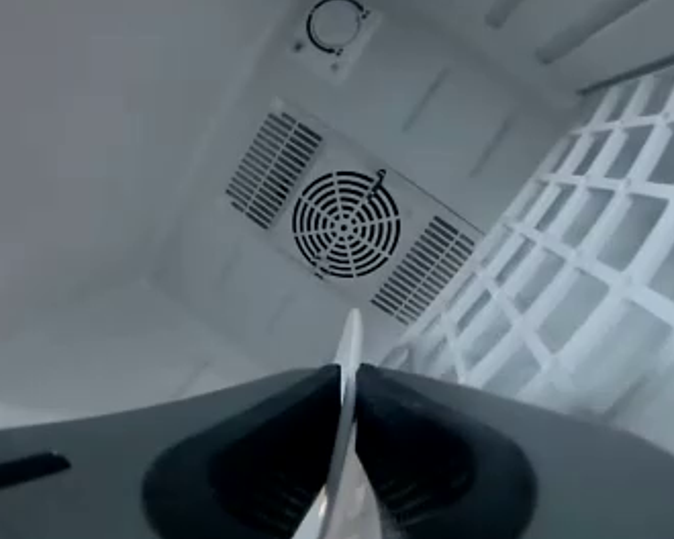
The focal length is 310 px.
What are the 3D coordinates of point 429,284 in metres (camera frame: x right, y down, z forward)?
(0.071, 0.013, 0.233)

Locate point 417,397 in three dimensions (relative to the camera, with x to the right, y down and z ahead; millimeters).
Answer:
(22, 36, 84)

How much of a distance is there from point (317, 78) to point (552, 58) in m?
0.162

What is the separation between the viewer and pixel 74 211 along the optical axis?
0.155 meters

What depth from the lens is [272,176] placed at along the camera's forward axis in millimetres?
228

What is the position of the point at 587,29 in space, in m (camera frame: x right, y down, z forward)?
(0.125, -0.114, 0.097)

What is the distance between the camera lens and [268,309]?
26.6 cm

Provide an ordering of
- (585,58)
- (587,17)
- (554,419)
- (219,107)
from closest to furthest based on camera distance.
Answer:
(554,419) < (587,17) < (585,58) < (219,107)

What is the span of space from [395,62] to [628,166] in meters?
0.161

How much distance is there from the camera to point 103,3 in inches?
3.28

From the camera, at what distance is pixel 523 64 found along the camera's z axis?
0.157 metres

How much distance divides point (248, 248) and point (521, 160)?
0.734ft

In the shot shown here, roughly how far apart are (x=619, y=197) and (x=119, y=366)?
0.320 metres

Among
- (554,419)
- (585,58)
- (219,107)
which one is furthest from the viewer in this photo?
(219,107)

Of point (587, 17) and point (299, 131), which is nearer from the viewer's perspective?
point (587, 17)

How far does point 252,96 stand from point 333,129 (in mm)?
70

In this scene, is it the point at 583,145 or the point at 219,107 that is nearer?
the point at 583,145

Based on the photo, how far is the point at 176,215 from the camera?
0.830ft

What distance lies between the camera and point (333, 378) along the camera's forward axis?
105 mm

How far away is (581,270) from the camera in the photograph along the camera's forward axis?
0.327ft

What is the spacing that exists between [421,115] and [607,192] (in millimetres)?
132

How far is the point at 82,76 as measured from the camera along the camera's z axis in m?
0.103

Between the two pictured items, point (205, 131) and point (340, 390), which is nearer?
point (340, 390)
